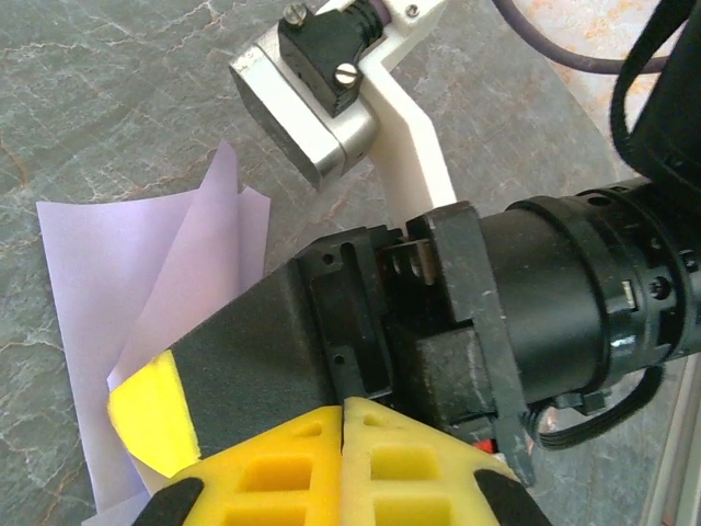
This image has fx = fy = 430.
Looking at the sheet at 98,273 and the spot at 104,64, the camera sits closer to the sheet at 98,273.
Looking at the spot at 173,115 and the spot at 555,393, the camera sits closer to the spot at 555,393.
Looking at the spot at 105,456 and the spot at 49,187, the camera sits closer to the spot at 105,456.
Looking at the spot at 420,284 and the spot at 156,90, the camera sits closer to the spot at 420,284.
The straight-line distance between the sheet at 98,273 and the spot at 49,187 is 3.5 centimetres.
